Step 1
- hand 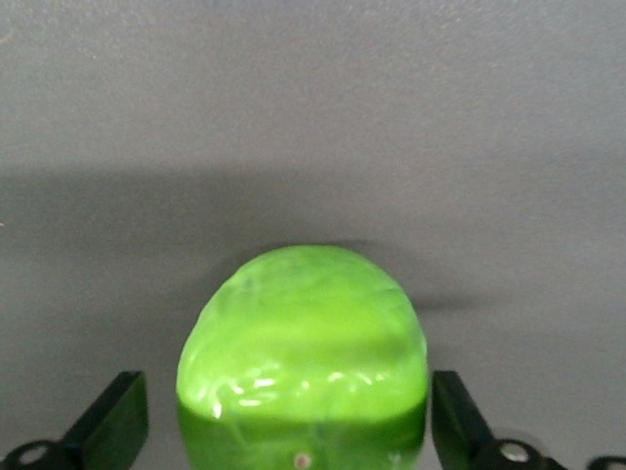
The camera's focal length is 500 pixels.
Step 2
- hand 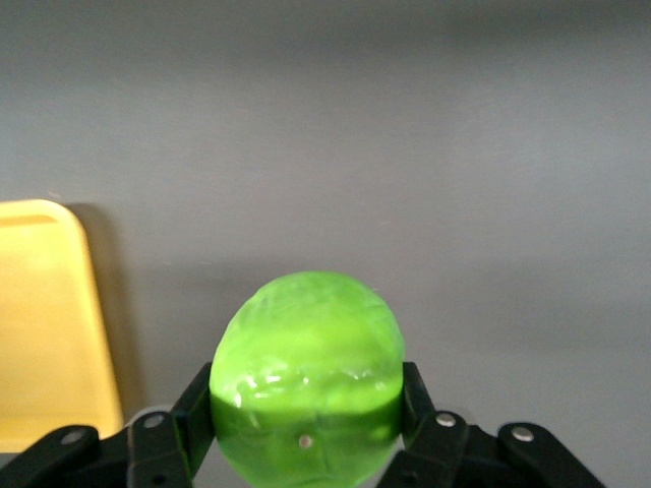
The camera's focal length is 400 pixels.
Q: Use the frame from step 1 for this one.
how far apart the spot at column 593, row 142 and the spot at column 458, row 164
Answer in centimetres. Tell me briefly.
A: Close to 4.3cm.
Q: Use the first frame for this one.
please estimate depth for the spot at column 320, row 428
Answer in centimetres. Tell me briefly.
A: It's 11.8cm away.
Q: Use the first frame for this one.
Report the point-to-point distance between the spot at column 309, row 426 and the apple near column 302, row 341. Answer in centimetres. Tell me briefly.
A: Close to 1.9cm.
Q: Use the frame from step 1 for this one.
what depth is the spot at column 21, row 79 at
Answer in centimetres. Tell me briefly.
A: Looks like 15.0cm.
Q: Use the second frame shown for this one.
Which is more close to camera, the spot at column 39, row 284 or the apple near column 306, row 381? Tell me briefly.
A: the apple near column 306, row 381
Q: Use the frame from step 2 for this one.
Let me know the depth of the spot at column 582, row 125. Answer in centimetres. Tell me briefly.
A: Somewhere near 32.1cm.
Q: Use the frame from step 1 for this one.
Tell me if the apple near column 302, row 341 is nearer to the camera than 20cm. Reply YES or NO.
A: YES.
